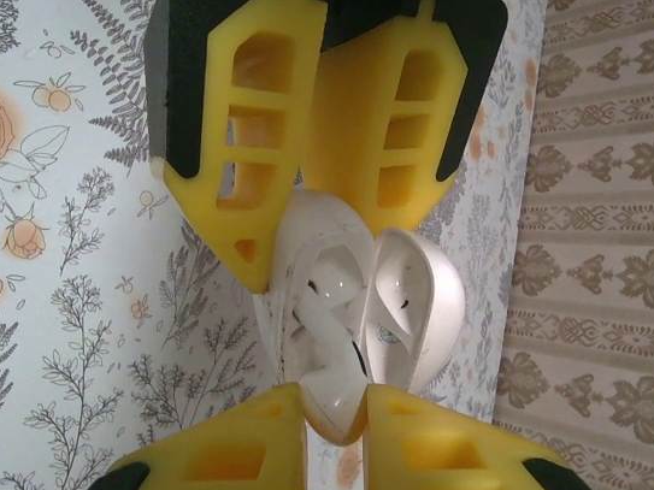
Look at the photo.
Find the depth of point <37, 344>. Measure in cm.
23.6 cm
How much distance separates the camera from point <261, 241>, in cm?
9.7 cm
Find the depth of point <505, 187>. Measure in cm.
60.4 cm
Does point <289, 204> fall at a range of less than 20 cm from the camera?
Yes
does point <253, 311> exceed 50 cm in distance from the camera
No
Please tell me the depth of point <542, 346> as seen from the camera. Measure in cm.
58.7 cm
